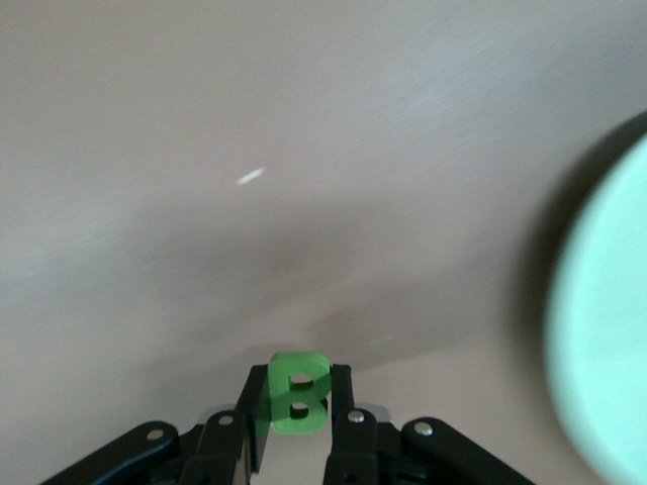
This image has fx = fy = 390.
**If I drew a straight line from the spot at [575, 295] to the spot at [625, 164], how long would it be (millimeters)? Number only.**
60

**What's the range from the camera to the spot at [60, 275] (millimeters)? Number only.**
184

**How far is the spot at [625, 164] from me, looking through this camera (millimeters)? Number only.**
145

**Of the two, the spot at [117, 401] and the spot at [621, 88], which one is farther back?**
spot at [117, 401]

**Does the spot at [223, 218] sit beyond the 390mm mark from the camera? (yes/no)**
No

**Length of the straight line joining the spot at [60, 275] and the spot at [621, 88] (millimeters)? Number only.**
266

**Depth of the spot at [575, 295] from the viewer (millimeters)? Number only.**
174

